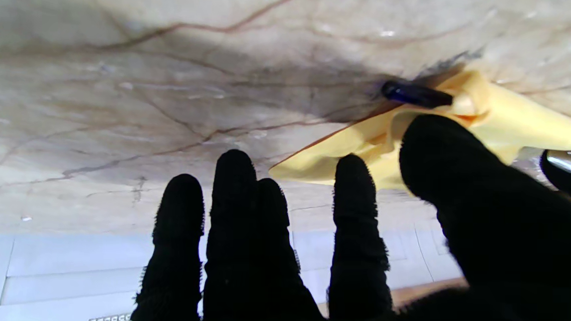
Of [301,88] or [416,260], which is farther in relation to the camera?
[416,260]

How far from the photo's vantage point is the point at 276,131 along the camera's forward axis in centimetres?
11.3

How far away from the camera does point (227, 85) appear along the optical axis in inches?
3.24

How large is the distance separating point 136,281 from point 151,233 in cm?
5.8

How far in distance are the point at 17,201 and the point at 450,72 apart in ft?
0.83

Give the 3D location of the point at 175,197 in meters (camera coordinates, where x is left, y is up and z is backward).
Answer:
(0.044, -0.015, -0.107)

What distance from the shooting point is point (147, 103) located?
8.7 centimetres

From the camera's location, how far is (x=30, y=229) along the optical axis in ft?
0.86

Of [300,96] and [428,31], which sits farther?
[300,96]

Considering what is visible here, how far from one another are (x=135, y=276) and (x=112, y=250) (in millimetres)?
42

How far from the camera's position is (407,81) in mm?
87

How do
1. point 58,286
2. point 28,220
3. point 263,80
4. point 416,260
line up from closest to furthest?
point 263,80, point 28,220, point 58,286, point 416,260

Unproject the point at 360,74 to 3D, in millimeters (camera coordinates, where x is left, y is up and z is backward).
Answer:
(-23, 26, -83)

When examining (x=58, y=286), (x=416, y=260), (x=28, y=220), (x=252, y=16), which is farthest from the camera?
(x=416, y=260)

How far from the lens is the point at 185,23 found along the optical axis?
61mm

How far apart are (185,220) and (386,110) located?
0.289 feet

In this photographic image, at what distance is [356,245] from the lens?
107 millimetres

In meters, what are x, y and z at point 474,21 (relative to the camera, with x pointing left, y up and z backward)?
(-0.046, 0.034, -0.067)

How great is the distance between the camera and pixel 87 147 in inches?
4.40

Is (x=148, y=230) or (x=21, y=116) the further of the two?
(x=148, y=230)

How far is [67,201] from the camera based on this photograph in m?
0.18

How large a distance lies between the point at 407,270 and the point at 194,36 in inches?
23.07

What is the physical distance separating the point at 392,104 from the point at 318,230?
1.193ft
